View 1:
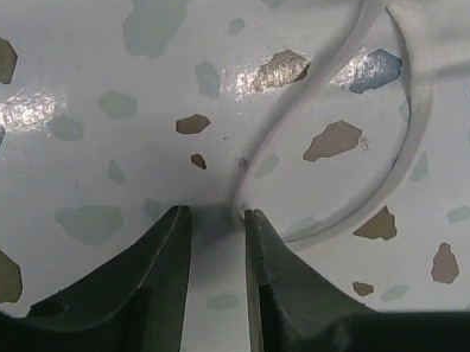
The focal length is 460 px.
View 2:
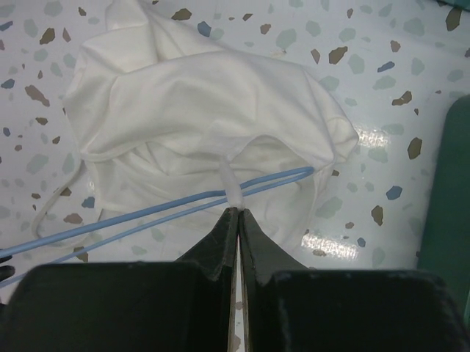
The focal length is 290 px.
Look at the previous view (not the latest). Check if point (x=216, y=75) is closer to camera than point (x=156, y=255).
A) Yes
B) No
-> B
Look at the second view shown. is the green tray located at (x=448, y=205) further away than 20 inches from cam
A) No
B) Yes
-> A
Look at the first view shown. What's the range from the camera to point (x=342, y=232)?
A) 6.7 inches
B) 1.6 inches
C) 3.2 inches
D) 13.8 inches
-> A
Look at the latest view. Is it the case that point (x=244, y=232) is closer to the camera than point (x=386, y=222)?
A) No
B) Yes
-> B
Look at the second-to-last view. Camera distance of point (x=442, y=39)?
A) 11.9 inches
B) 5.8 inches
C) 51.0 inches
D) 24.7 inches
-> B
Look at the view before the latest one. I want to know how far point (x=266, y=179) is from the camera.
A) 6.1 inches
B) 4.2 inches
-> A
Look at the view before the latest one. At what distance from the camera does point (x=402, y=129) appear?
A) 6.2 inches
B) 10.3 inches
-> A
